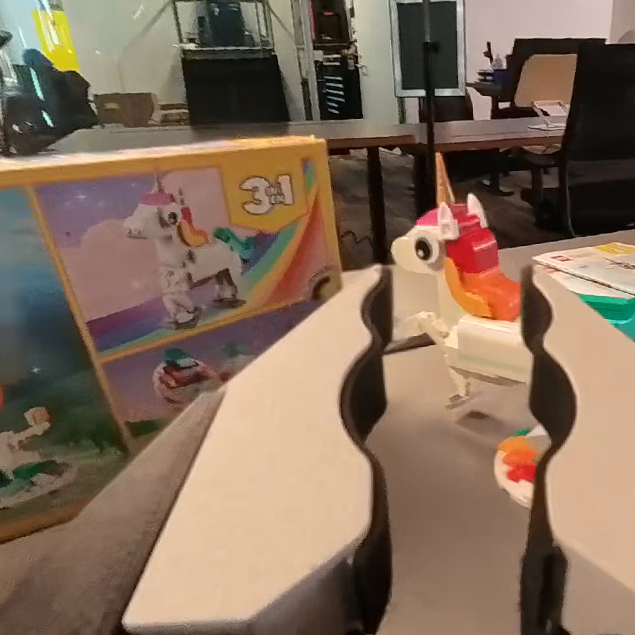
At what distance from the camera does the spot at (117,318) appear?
25.9 centimetres

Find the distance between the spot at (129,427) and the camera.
27.5 centimetres

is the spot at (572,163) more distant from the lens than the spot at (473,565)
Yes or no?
yes

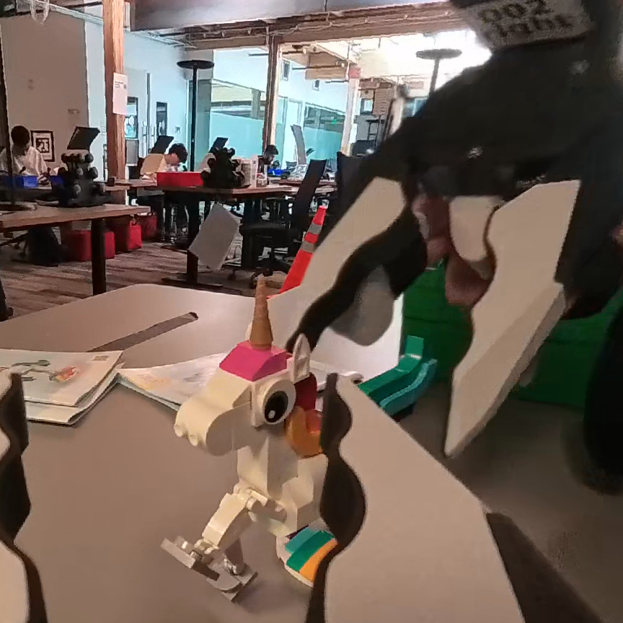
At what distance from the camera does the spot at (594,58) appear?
26.1 centimetres

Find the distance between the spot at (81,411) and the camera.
38.4 centimetres

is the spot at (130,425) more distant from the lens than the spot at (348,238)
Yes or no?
yes

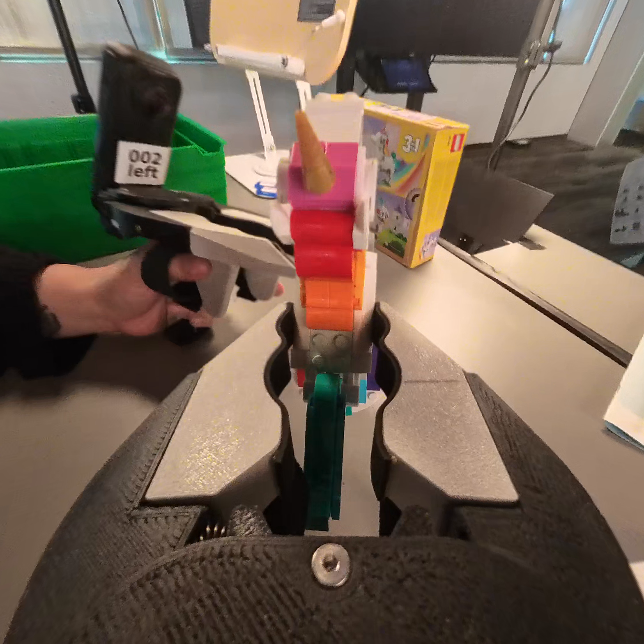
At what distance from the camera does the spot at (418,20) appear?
141.8 centimetres

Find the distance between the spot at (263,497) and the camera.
7.1 centimetres

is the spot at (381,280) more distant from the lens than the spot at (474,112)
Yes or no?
no

